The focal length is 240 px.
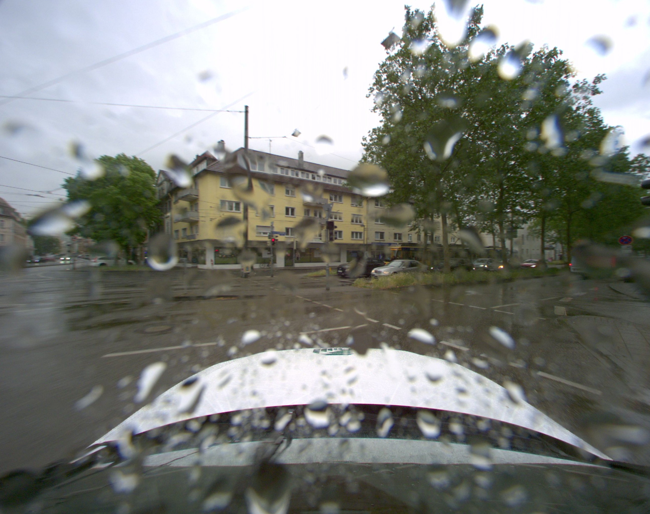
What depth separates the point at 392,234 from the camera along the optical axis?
142 feet

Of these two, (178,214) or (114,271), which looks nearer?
(114,271)

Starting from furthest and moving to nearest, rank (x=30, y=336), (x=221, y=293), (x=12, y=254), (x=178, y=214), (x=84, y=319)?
(x=12, y=254), (x=178, y=214), (x=221, y=293), (x=84, y=319), (x=30, y=336)

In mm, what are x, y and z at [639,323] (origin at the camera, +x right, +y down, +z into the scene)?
(7406, 1597, 5807)

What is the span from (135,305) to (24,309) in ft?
85.8

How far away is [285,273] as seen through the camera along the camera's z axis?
72.0ft

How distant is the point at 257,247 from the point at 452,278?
2352cm

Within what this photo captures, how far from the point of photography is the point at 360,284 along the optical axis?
517 inches

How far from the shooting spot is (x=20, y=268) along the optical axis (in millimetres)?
32945

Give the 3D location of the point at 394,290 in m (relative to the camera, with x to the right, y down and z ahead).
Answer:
(3.26, 1.69, 12.16)

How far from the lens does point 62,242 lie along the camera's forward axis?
30.5 meters

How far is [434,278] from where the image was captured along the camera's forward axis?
13573mm

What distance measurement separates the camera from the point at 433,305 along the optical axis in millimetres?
7852

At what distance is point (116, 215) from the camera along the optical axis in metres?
28.7

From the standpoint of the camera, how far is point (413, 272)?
570 inches

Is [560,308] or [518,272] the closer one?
[560,308]

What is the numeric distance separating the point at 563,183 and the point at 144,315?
31371 millimetres

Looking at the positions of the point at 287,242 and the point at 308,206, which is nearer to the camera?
the point at 287,242

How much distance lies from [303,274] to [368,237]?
72.7ft

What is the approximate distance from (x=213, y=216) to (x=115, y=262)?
47.0 ft

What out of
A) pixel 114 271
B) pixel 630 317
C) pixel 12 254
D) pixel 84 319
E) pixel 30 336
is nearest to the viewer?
pixel 30 336

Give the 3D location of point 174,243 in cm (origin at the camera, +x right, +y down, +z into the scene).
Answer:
(-2324, -181, 3634)

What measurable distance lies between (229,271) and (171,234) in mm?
20024
